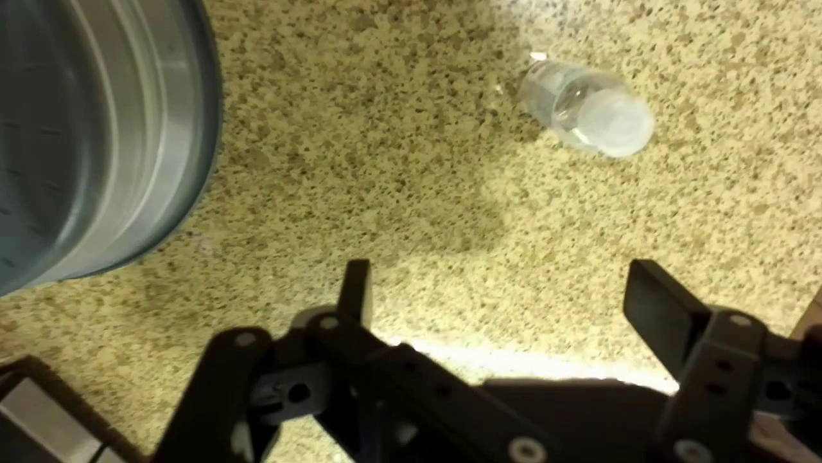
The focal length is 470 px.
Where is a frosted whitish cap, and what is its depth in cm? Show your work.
Pixel: (614, 119)
Endpoints: (581, 107), (649, 139)
Size in pixels = √((649 - 581)² + (139 - 107)²) = 75 px
Physical size ≈ 2.8 cm
Distance = focal length × physical size / size in pixels = 470 × 2.8 / 75 = 17.5 cm
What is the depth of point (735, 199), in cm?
30.1
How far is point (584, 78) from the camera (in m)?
0.200
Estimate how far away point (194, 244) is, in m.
0.305
